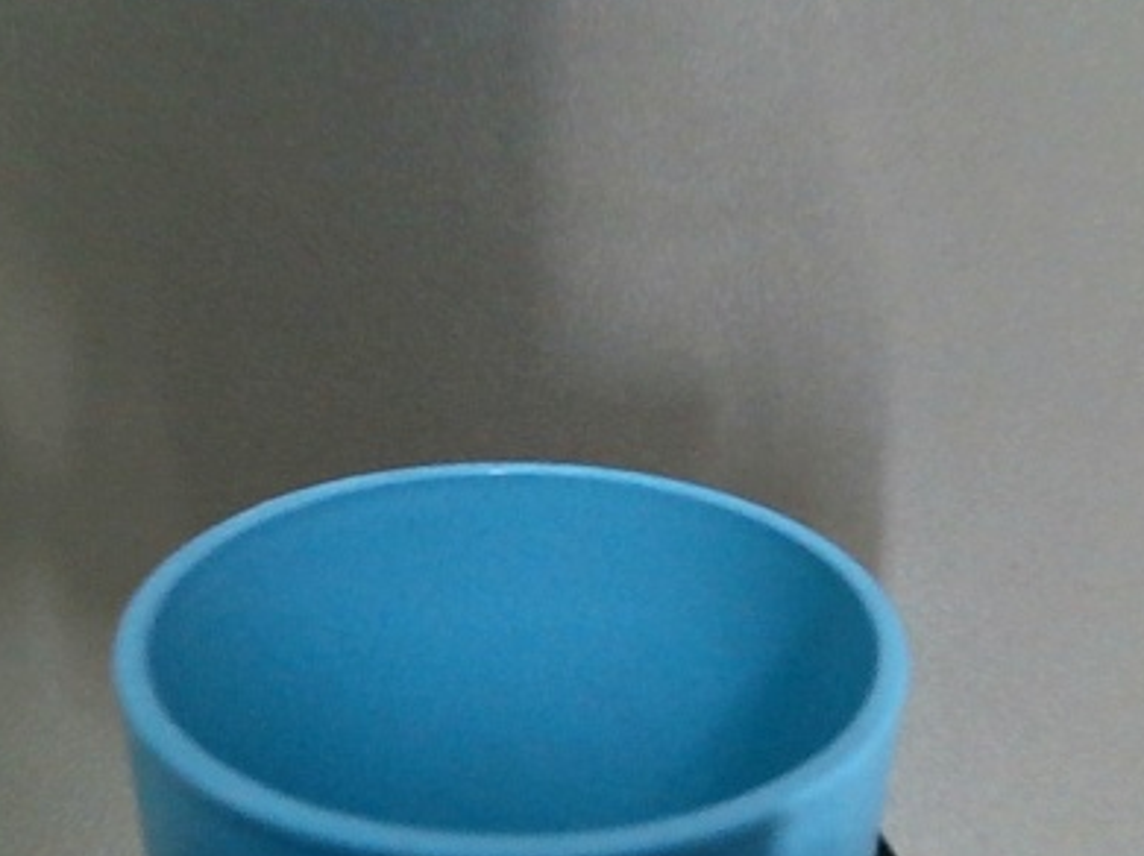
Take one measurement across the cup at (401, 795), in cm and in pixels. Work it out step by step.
Real size ~ 6.7 cm
Endpoints: (139, 795), (884, 795)
Size in pixels = 884 - 139 = 745 px
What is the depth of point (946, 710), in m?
0.171
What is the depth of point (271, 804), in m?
0.089
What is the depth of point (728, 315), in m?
0.161
